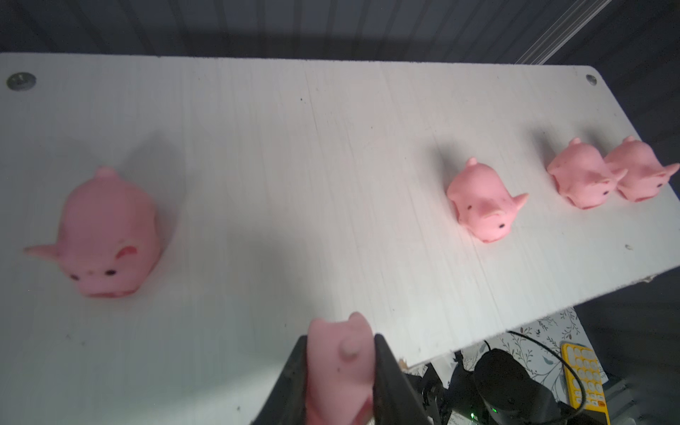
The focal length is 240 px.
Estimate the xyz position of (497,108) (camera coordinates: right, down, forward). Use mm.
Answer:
(136, -85, 206)

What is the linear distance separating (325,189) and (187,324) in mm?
94

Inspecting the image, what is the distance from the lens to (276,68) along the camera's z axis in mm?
167

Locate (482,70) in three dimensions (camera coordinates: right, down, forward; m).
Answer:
(0.130, -0.122, 0.219)

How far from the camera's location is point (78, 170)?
0.392 feet

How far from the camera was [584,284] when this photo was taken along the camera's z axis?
0.548ft

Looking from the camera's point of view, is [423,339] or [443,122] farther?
[443,122]

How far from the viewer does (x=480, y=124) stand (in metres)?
0.195

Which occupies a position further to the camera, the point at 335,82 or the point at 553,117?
the point at 553,117

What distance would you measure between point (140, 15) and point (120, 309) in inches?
15.88

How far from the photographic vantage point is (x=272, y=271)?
0.125m

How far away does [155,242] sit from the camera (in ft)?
0.356

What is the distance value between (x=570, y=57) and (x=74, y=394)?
87.2 centimetres

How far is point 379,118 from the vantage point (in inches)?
6.83

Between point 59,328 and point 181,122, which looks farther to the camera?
point 181,122

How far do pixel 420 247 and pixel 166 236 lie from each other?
5.52 inches

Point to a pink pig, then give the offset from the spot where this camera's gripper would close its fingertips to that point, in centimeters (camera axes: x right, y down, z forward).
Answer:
(340, 367), offset (0.1, -0.1, -1.2)

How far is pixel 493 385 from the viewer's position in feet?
0.900
